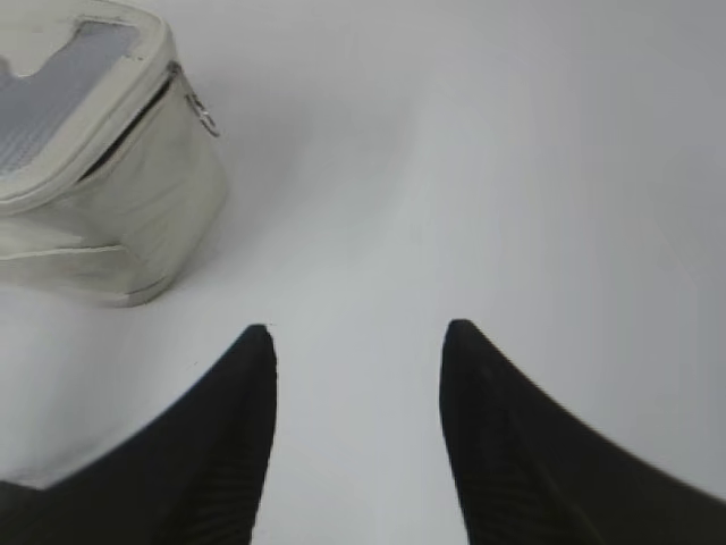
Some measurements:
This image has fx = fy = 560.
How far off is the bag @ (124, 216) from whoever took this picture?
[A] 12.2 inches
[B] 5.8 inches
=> A
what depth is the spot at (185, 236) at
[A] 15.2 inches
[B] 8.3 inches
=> A
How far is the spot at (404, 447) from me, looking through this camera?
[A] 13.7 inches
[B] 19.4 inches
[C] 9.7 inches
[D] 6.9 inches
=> A
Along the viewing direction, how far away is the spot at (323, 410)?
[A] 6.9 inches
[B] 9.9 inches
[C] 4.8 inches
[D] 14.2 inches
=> D
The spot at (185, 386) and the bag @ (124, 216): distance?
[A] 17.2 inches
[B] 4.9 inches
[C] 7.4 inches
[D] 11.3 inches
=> B
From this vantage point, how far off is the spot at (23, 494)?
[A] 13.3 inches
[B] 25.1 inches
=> A
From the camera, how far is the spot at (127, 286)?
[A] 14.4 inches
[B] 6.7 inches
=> A
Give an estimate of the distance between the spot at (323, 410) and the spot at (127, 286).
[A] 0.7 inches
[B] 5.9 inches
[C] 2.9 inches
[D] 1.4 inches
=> B
